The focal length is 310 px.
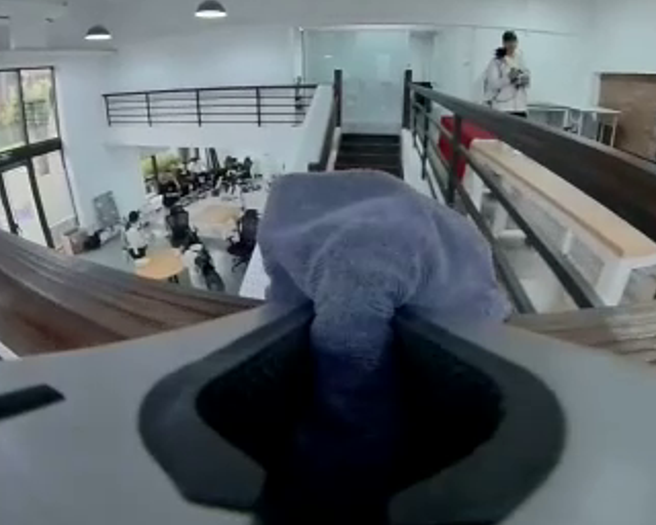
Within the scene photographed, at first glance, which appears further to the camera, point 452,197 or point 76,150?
point 76,150

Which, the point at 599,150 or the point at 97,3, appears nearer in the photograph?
the point at 599,150

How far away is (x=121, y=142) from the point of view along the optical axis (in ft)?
23.499

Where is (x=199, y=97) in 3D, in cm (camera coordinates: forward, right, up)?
(616.5, -307.3, 359.6)

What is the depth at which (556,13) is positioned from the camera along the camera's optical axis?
3.522 metres

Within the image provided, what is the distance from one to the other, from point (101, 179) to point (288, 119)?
558.0 centimetres

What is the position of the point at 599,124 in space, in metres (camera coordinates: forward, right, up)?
(3.902, 4.824, 2.047)

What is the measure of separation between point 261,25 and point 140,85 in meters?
3.721

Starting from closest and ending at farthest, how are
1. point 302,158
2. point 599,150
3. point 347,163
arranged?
point 599,150 → point 302,158 → point 347,163

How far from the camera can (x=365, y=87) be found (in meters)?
6.574

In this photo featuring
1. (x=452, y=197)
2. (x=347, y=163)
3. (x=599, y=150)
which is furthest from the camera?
(x=347, y=163)

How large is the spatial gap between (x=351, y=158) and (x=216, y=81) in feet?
12.139

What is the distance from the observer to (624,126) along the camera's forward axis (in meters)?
3.530

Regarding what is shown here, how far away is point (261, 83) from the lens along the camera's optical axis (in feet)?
19.289

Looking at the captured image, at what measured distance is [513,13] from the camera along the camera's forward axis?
3.795 metres

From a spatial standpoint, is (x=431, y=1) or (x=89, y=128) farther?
(x=89, y=128)

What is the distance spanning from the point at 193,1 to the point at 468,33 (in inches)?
234.34

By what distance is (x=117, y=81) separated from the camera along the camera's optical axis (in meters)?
6.350

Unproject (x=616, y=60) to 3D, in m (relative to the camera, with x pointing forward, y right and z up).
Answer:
(3.184, 4.974, 2.976)

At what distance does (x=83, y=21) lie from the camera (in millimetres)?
4474

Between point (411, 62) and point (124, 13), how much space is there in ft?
23.720

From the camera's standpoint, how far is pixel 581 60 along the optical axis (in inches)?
151.47

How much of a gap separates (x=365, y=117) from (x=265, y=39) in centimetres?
304.0
